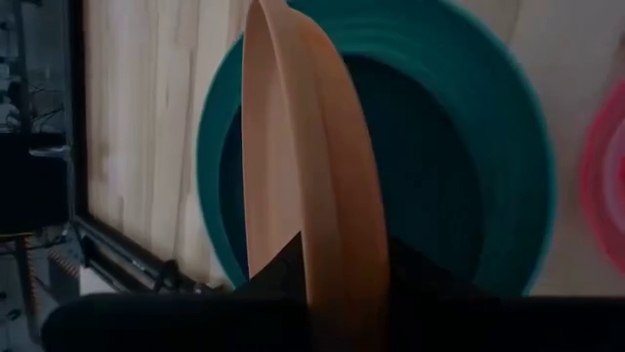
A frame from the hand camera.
**Question:** Is it the case that pixel column 429, row 136 is closer to the camera than pixel column 29, row 198? Answer yes or no.
**Answer:** yes

**Question:** Pixel column 120, row 188 from pixel column 386, row 174, distance (mm)?
**Answer:** 353mm

**Question:** Which is farther away in this picture, pixel column 120, row 188 or pixel column 466, row 209?
**Answer:** pixel column 120, row 188

